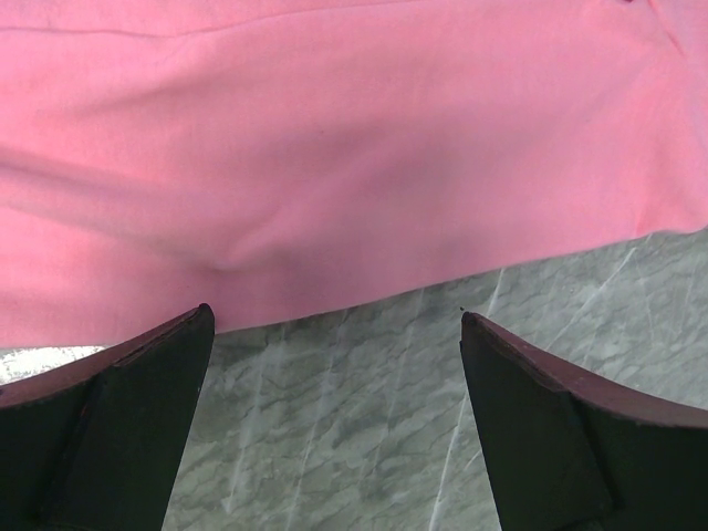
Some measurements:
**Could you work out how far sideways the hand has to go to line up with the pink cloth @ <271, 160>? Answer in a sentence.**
Compared with the fingertips, the pink cloth @ <271, 160> sits off to the side by 2.4cm to the left.

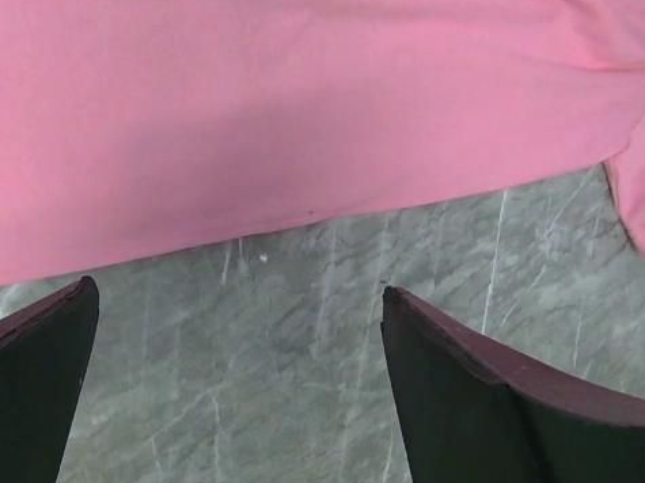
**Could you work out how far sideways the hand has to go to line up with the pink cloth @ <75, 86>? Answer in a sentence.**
Compared with the fingertips, the pink cloth @ <75, 86> sits off to the side by 7.0cm to the left.

